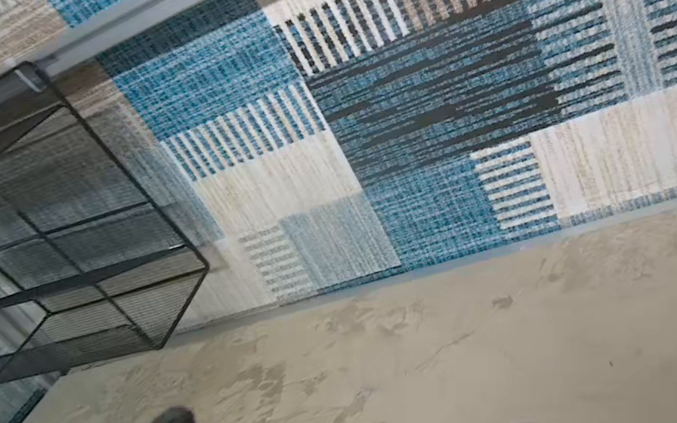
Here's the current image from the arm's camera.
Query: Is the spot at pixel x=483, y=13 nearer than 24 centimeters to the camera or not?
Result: No
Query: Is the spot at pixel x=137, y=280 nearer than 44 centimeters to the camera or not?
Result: No
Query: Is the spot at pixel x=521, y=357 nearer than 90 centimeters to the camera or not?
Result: Yes
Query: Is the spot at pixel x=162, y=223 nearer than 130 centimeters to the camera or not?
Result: Yes
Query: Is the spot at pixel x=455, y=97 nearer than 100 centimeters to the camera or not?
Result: Yes
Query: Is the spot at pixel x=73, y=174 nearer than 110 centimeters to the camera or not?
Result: Yes
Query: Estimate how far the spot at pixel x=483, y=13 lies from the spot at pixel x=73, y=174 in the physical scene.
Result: About 56.2 centimeters
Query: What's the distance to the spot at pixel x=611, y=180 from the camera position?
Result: About 51.9 centimeters
